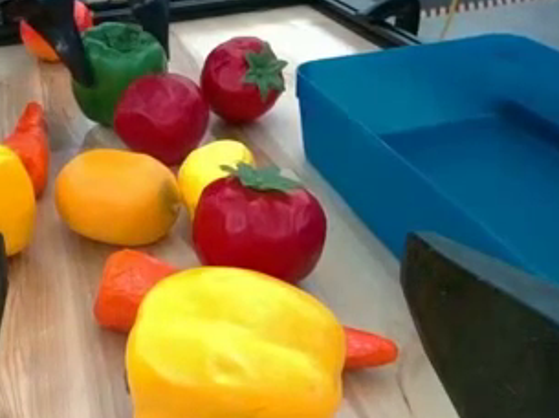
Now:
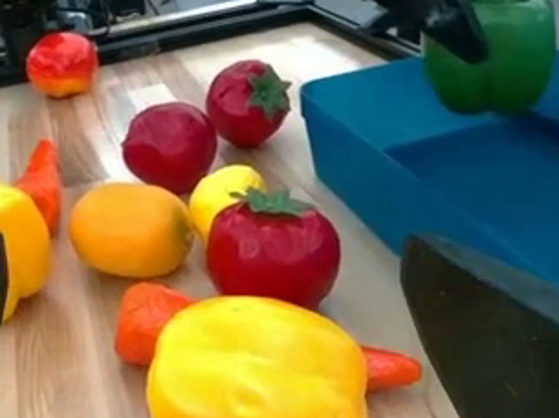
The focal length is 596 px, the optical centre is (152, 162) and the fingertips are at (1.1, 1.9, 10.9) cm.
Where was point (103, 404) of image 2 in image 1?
[79, 366]
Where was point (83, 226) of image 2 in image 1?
[69, 190]
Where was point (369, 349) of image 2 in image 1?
[349, 328]
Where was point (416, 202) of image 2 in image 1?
[407, 186]
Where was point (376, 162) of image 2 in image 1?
[369, 146]
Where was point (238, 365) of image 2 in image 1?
[219, 334]
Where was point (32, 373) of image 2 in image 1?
[9, 331]
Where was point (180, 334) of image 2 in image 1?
[162, 302]
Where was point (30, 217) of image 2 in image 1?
[16, 176]
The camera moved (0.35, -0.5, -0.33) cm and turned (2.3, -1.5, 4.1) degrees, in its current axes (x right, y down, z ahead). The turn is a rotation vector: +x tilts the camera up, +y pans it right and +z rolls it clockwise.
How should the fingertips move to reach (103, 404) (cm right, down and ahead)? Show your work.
Same point in image 1: (79, 366)
Lens distortion: small
Corrected for the turn = (79, 366) rotated by (-2.3, 1.5, -4.1) degrees = (110, 397)
Parallax in x = 110 - 103 = 7 px, too small to triangulate
Depth by eye ≈ 28.8 cm
Right of the camera = (x - centre x) * depth / focal length = (103 - 152) * 28.8 / 596 = -2.4 cm
Down from the camera = (y - centre y) * depth / focal length = (404 - 162) * 28.8 / 596 = 11.7 cm
Offset = (right, down, depth) - fingertips = (-2.4, 11.7, 28.8) - (1.1, 1.9, 10.9) = (-3.5, 9.8, 17.9) cm
Between the fingers? no
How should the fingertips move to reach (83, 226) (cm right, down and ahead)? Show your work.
Same point in image 1: (69, 190)
Lens distortion: small
Corrected for the turn = (69, 190) rotated by (-2.3, 1.5, -4.1) degrees = (88, 219)
Parallax in y = 219 - 226 = -7 px, too small to triangulate
Depth by eye ≈ 35.5 cm
Right of the camera = (x - centre x) * depth / focal length = (83 - 152) * 35.5 / 596 = -4.1 cm
Down from the camera = (y - centre y) * depth / focal length = (226 - 162) * 35.5 / 596 = 3.8 cm
Offset = (right, down, depth) - fingertips = (-4.1, 3.8, 35.5) - (1.1, 1.9, 10.9) = (-5.2, 1.9, 24.6) cm
Between the fingers? no
